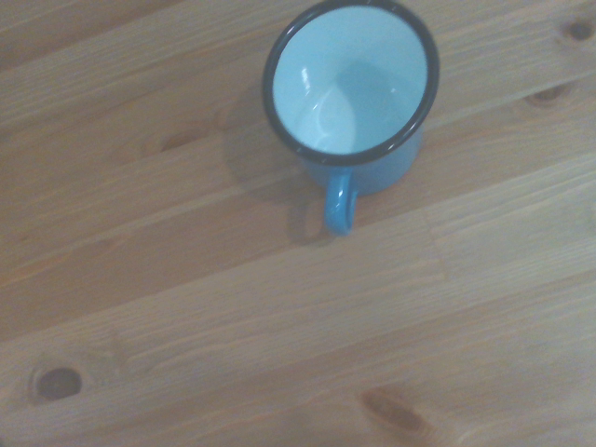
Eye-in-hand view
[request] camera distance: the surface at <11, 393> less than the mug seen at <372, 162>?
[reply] No
